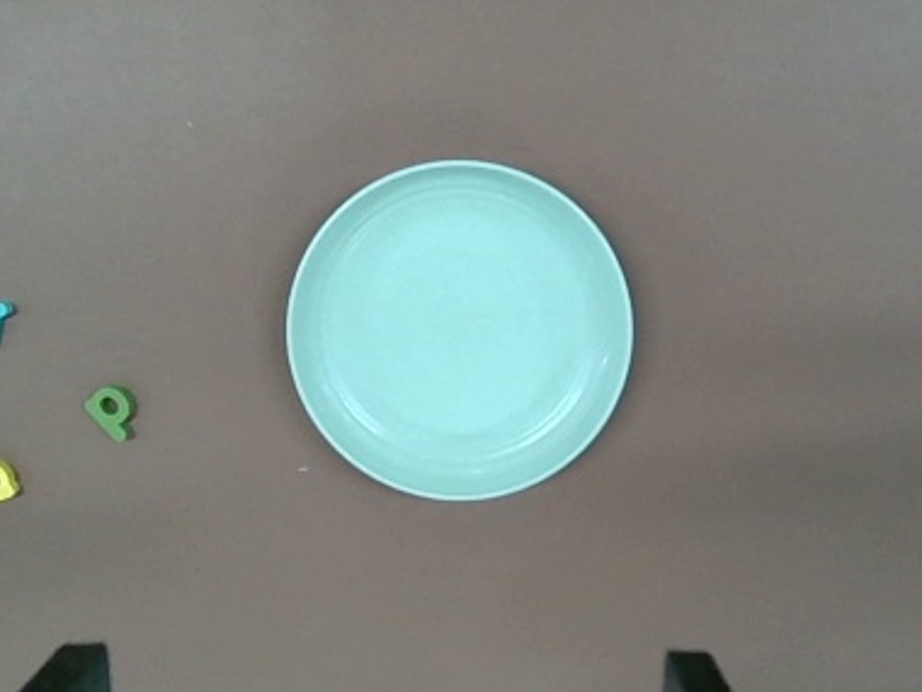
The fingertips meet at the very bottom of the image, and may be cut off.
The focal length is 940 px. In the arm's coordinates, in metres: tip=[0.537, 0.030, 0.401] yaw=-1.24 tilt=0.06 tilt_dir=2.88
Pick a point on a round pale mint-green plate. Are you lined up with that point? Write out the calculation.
Round pale mint-green plate: pixel (459, 299)
Going straight down, the gripper lands at: (454, 319)
Error right in the image ≈ 0.003 m
Error up in the image ≈ 0.013 m
Image right, in the arm's axes = (cos(yaw), sin(yaw)) = (cos(-1.24), sin(-1.24)) = (0.325, -0.946)
Image up, in the arm's axes = (-sin(yaw), cos(yaw)) = (0.946, 0.325)
Move = error right * image right + error up * image up = 0.003 * (0.325, -0.946) + 0.013 * (0.946, 0.325) = (0.013, 0.001) m
Goal = tip + move = (0.537, 0.030) + (0.013, 0.001) = (0.550, 0.031) m
Distance to move = sqrt(0.013^2 + 0.001^2) = 0.013 m
Lined up (within 0.02 m)? 0.013 < 0.02, so yes
